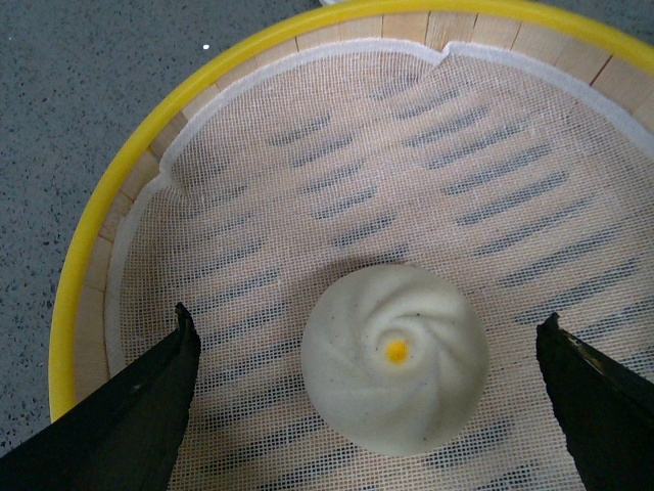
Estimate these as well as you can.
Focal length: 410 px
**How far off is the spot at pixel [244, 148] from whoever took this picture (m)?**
0.169 meters.

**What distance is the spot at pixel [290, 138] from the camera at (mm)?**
172 millimeters.

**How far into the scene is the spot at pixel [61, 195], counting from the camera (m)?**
0.215 meters.

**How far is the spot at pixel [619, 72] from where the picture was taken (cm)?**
13.6 centimeters.

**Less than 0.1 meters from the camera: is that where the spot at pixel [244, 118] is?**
No.

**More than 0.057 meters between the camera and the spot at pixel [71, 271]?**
Yes.

